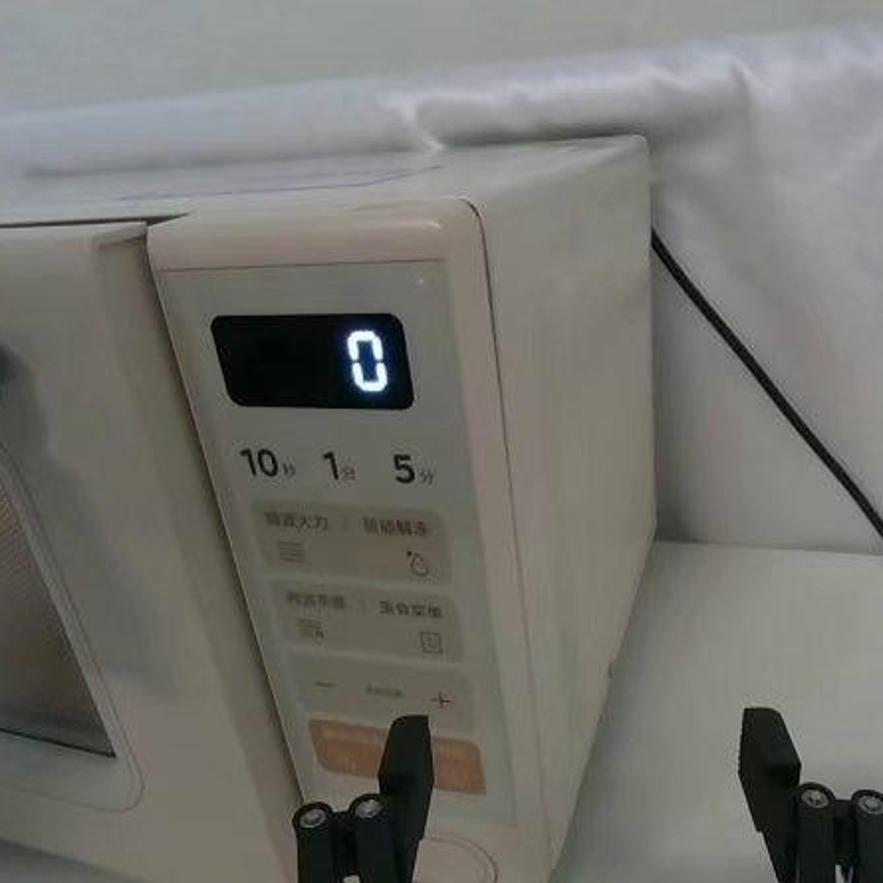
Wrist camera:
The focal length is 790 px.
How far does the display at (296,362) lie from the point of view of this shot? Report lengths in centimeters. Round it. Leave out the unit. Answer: 19
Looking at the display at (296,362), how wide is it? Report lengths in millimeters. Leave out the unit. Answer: 23
